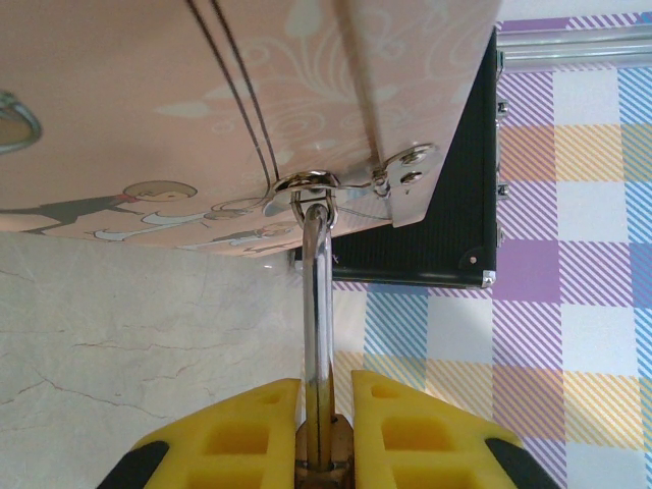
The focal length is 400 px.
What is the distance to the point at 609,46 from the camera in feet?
1.885

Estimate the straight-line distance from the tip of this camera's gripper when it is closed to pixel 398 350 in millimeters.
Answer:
499

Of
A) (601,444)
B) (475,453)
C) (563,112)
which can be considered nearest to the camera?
(475,453)

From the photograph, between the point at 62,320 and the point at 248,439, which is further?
the point at 62,320

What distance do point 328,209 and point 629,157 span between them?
0.660m

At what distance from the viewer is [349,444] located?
0.236ft

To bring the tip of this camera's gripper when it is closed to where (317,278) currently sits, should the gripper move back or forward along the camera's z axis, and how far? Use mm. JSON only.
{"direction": "back", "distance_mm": 19}

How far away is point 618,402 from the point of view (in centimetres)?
50.4

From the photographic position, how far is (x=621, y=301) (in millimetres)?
527

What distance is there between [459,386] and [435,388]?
0.033 m

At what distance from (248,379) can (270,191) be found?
279 mm

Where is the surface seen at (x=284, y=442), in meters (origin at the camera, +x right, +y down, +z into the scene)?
(-0.006, 0.031, 0.063)

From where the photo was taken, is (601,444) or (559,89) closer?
(601,444)

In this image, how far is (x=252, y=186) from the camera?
0.288ft

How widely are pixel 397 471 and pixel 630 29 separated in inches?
29.21

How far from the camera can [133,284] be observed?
187mm

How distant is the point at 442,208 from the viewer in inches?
15.94

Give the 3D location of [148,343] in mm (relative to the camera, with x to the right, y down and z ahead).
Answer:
(-86, 49, 199)

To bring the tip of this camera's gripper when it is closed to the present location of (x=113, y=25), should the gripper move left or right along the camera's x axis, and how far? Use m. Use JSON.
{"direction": "left", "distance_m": 0.021}

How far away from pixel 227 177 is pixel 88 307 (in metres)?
0.115

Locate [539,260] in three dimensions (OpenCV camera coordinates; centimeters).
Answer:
(30.7, 2.0, 55.6)

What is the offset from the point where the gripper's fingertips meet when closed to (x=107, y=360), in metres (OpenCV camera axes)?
(-0.093, 0.014, 0.078)

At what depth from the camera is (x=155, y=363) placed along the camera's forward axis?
20.6 centimetres

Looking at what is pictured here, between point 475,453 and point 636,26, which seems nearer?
point 475,453

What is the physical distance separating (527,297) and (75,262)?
21.77 inches

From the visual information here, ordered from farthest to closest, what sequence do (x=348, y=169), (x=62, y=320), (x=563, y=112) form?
(x=563, y=112) > (x=62, y=320) > (x=348, y=169)

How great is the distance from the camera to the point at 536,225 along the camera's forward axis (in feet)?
1.858
